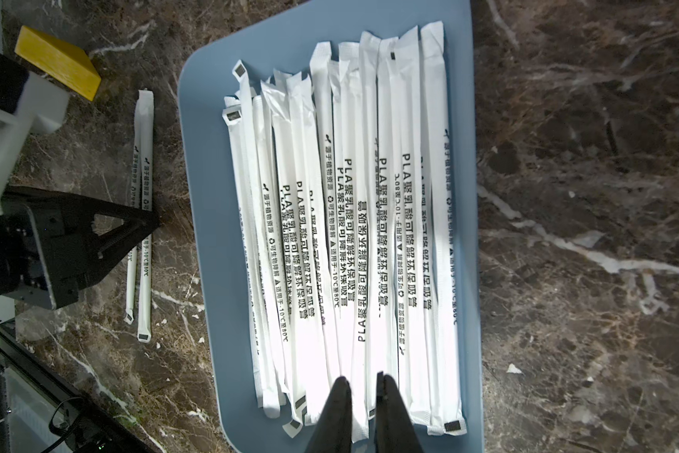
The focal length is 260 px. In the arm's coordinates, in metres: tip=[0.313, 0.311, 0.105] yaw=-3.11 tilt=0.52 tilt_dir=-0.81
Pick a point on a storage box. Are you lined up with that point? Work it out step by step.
Storage box: at (203, 200)
Going straight down, the gripper lands at: (406, 309)
Gap right in the image ~ -0.143 m
Gap up in the image ~ 0.066 m
Image right, in the arm's axes = (cos(yaw), sin(yaw)) = (cos(-3.11), sin(-3.11)) = (-1.000, -0.032)
Image up, in the arm's axes = (-sin(yaw), cos(yaw)) = (0.032, -1.000)
Move = gap right * image right + gap up * image up = -0.143 * (-1.000, -0.032) + 0.066 * (0.032, -1.000) = (0.145, -0.061) m
Goal = tip + move = (0.313, 0.311) + (0.145, -0.061) = (0.458, 0.250) m
Distance to move = sqrt(0.145**2 + (-0.061)**2) = 0.157 m
Lined up (within 0.02 m)? 0.157 >= 0.02, so no
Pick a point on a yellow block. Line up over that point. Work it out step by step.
Yellow block: at (55, 61)
Going straight down, the gripper lands at: (406, 309)
Gap right in the image ~ -0.341 m
Gap up in the image ~ 0.193 m
Image right, in the arm's axes = (cos(yaw), sin(yaw)) = (cos(-3.11), sin(-3.11)) = (-1.000, -0.032)
Image up, in the arm's axes = (-sin(yaw), cos(yaw)) = (0.032, -1.000)
Move = gap right * image right + gap up * image up = -0.341 * (-1.000, -0.032) + 0.193 * (0.032, -1.000) = (0.347, -0.182) m
Goal = tip + move = (0.313, 0.311) + (0.347, -0.182) = (0.660, 0.129) m
Distance to move = sqrt(0.347**2 + (-0.182)**2) = 0.392 m
Lined up before the move (within 0.02 m)? 0.392 >= 0.02, so no
